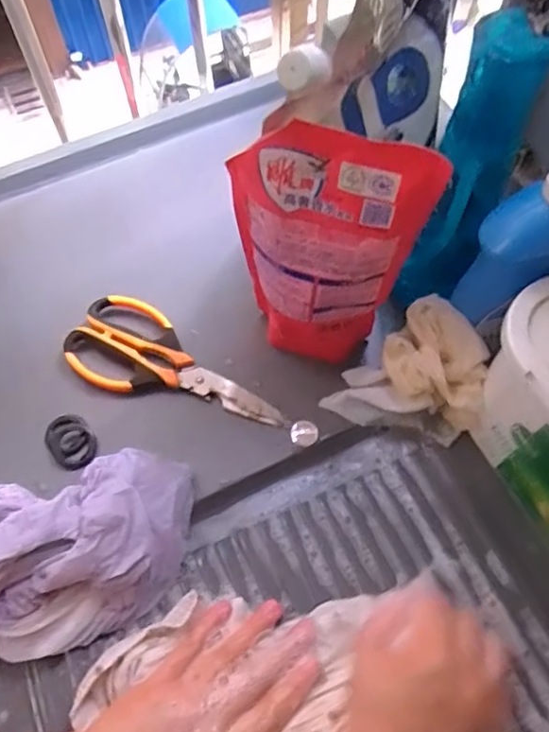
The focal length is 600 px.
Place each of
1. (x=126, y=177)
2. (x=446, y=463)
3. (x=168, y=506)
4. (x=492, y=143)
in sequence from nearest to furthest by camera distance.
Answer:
(x=492, y=143) → (x=168, y=506) → (x=446, y=463) → (x=126, y=177)

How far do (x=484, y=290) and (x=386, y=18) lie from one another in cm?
19.4

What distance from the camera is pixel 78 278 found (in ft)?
1.954

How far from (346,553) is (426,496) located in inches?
3.22

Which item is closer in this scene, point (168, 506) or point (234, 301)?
point (168, 506)

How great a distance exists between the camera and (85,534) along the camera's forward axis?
15.73 inches

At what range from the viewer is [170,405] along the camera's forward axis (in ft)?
1.672

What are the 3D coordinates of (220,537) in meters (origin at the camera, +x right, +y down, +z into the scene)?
(-0.043, 0.135, 0.473)

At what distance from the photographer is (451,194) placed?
0.464 metres

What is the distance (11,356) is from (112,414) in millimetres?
138

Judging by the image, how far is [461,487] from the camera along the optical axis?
0.495 metres

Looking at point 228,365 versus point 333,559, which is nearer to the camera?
point 333,559

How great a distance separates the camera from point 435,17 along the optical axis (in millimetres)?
446

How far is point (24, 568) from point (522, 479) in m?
0.364

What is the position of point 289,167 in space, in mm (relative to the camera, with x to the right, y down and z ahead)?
(9, -121, 363)

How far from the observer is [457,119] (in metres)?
0.396

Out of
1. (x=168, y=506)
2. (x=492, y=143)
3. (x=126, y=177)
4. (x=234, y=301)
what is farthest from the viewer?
(x=126, y=177)

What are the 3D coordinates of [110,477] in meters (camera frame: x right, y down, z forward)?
(-0.117, 0.079, 0.425)

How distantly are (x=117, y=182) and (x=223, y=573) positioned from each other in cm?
40.6

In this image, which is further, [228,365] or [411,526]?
[228,365]

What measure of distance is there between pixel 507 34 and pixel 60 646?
48.4 centimetres

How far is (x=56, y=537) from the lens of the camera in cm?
39.5

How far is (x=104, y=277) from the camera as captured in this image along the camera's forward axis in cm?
59.4
